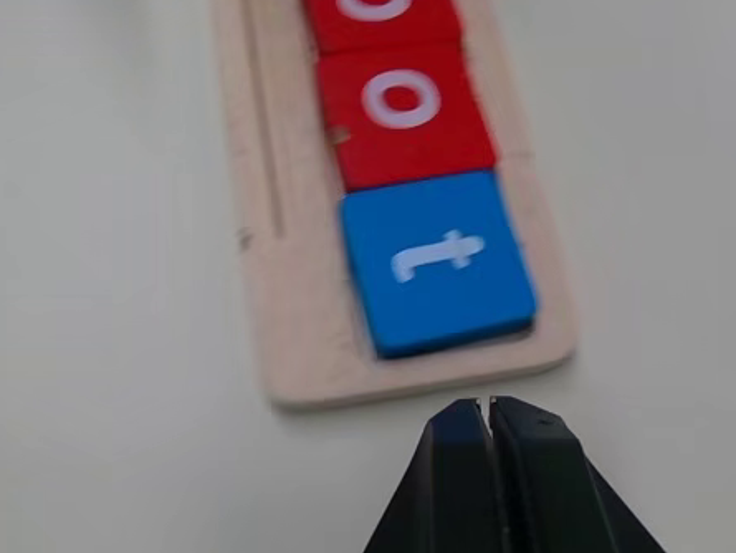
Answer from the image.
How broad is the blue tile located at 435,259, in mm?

~33 mm.

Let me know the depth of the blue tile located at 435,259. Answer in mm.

~127 mm.

